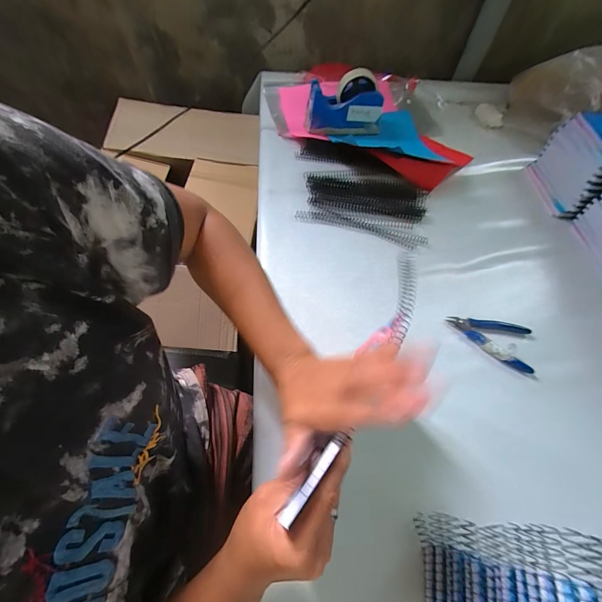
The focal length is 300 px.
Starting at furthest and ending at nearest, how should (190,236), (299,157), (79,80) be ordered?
(79,80) → (299,157) → (190,236)

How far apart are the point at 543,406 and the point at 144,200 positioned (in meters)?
0.518

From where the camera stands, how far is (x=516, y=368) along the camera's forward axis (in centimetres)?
42.0

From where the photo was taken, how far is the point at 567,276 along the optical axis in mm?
524

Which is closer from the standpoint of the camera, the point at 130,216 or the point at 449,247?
the point at 130,216

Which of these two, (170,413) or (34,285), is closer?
(34,285)

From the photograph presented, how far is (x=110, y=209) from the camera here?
0.216 metres

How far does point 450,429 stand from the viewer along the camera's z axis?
1.214ft

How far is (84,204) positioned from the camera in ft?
0.645

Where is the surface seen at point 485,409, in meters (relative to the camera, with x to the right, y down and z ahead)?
(0.238, 0.140, 0.389)

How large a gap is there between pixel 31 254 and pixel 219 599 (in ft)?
0.876

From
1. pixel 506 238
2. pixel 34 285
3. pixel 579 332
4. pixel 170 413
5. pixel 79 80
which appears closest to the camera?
pixel 34 285

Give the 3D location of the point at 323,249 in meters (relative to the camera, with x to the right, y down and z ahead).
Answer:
(0.038, -0.087, 0.514)

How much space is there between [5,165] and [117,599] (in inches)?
11.35

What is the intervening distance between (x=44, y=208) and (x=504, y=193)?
0.731m

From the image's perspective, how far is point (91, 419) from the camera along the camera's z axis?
7.73 inches

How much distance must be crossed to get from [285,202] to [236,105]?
599 mm

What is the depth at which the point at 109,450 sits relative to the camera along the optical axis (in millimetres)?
213

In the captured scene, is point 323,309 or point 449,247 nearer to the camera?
point 323,309

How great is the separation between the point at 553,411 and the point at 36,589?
1.722ft

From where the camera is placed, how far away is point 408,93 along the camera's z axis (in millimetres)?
830

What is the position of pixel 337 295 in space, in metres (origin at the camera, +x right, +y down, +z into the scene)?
(0.056, -0.009, 0.465)

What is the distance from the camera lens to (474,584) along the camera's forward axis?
0.247m
